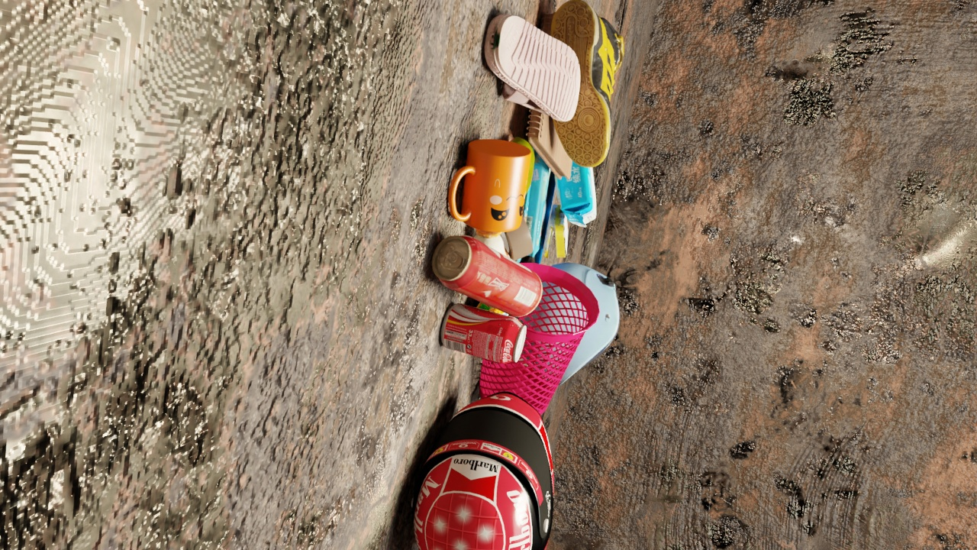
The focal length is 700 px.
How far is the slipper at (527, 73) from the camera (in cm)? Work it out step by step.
Opposite edges: (483, 45), (579, 86)
Real size across the line of sight ~ 13.8 cm
Size in the image = sqrt((579 - 483)**2 + (86 - 45)**2) = 104 px
Distance = focal length * real size / size in the image = 700 * 13.8 / 104 = 92.9 cm
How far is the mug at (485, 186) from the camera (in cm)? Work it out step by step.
Opposite edges: (488, 139), (488, 235)
Real size across the line of sight ~ 11.8 cm
Size in the image = 235 - 139 = 96 px
Distance = focal length * real size / size in the image = 700 * 11.8 / 96 = 86.0 cm
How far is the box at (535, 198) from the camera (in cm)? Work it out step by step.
Opposite edges: (541, 157), (527, 255)
Real size across the line of sight ~ 16.1 cm
Size in the image = sqrt((541 - 527)**2 + (255 - 157)**2) = 99 px
Distance = focal length * real size / size in the image = 700 * 16.1 / 99 = 113.8 cm
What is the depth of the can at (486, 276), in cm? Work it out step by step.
Opposite edges: (434, 249), (539, 302)
Real size across the line of sight ~ 14.7 cm
Size in the image = sqrt((539 - 434)**2 + (302 - 249)**2) = 118 px
Distance = focal length * real size / size in the image = 700 * 14.7 / 118 = 87.2 cm
